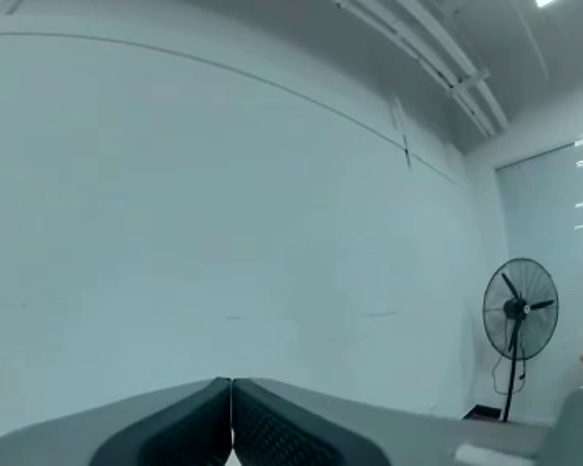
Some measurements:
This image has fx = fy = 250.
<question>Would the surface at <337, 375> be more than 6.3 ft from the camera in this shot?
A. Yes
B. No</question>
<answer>B</answer>
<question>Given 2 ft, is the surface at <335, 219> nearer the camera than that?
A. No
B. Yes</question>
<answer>A</answer>
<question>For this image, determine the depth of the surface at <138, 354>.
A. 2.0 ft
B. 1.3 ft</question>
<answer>A</answer>
